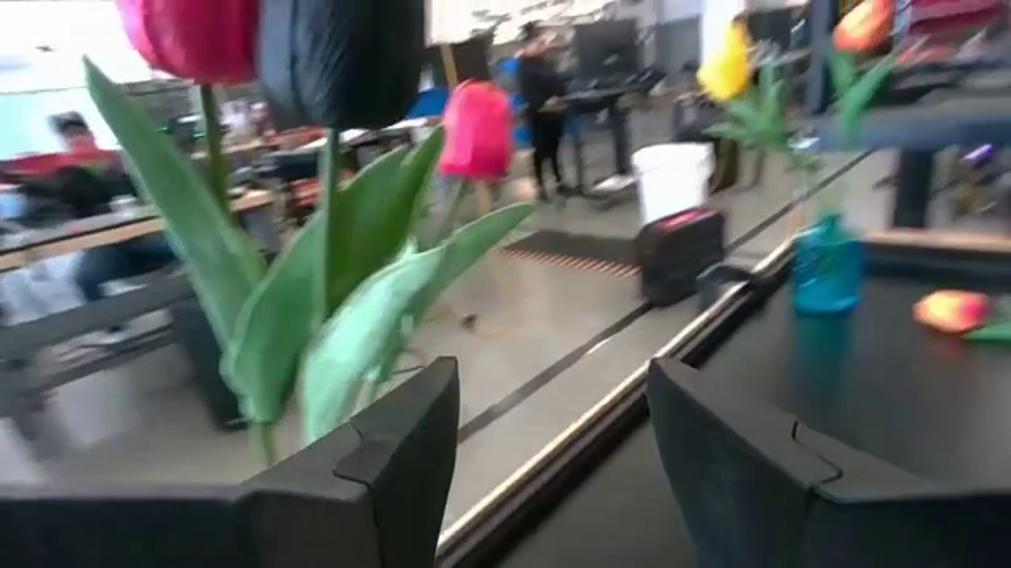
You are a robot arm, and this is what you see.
[request] Would turning the camera to the left make the blue vase drift toward the edge of the frame?
[a] yes
[b] no
[reply] a
[request] Which side of the blue vase would you tap to send it away from the middle of the picture, right or left?
[a] left
[b] right
[reply] a
[request] If a wiper moved leftward across the whole photo, which would it pass later, the yellow tulip @ <724, 76> or the red tulip @ <476, 158>?
[a] the red tulip
[b] the yellow tulip
[reply] a
[request] Suppose a haze effect is added that grows stronger toward the top of the picture; which of the yellow tulip @ <724, 76> or the blue vase looks hazier?
[a] the yellow tulip
[b] the blue vase
[reply] a
[request] Suppose a depth sensor read the red tulip @ <476, 158> as exactly as far away as the blue vase, and the reading for the blue vase was accurate. Was the reading for the red tulip @ <476, 158> too high or too low?
[a] too low
[b] too high
[reply] b
[request] Suppose the wrist-camera picture is spun 180 degrees. Of the yellow tulip @ <724, 76> or the blue vase, which ends up closer to the image's bottom?
[a] the yellow tulip
[b] the blue vase
[reply] a
